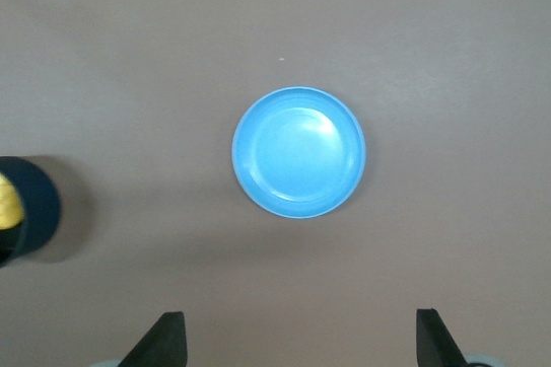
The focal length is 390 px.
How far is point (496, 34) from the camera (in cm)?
58.4
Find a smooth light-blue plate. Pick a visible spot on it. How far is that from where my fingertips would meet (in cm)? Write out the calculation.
Where the fingertips would meet: at (301, 316), depth ~ 16.4 cm
Smooth light-blue plate: at (298, 144), depth ~ 59.9 cm
Forward = object depth - fingertip depth = 59.9 - 16.4 = 43.5 cm
Right of the fingertips ~ -3.2 cm
Down from the fingertips ~ -10.5 cm
Straight-line distance = sqrt(forward**2 + right**2 + down**2) = sqrt(43.5**2 + (-3.2)**2 + (-10.5)**2) = 44.9 cm
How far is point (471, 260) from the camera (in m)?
0.622
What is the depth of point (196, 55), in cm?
59.4
